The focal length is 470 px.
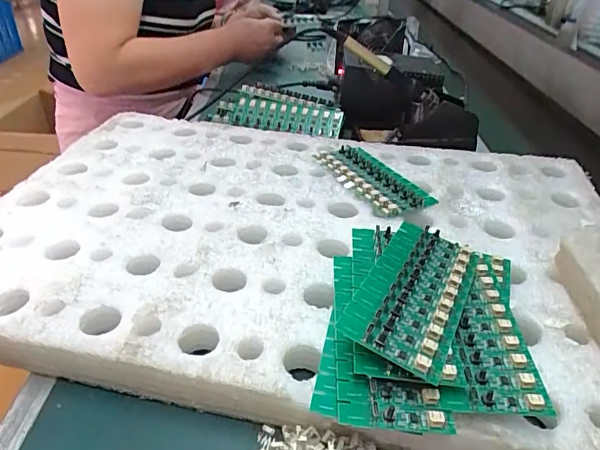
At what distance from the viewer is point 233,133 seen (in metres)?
0.58

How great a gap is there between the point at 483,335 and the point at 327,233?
0.524ft

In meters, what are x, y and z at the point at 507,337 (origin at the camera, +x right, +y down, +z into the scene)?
(0.131, 0.071, 0.296)

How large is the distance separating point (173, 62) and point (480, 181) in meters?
0.55

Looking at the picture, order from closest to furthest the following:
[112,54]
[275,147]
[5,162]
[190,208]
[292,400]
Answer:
[292,400] < [190,208] < [275,147] < [112,54] < [5,162]

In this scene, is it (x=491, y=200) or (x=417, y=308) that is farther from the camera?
(x=491, y=200)

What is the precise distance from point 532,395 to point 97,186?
0.40 m

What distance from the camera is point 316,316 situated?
1.075 ft

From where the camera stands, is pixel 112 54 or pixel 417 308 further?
pixel 112 54

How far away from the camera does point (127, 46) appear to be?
0.79 metres

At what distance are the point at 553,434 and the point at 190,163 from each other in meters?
0.40

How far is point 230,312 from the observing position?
1.069 ft

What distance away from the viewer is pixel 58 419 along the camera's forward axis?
0.29 meters

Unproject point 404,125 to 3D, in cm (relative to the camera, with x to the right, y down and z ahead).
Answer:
(13.6, -13.1, 61.7)

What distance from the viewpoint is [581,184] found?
1.601 feet

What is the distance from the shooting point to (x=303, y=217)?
429 millimetres

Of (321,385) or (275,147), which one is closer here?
(321,385)

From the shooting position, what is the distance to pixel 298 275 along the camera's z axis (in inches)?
14.27

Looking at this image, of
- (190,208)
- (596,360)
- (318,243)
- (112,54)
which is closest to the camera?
(596,360)

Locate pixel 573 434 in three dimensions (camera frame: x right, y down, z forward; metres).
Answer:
(0.151, 0.115, 0.259)

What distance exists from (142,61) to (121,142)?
12.49 inches

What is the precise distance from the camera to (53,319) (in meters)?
0.31

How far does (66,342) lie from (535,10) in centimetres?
176.8
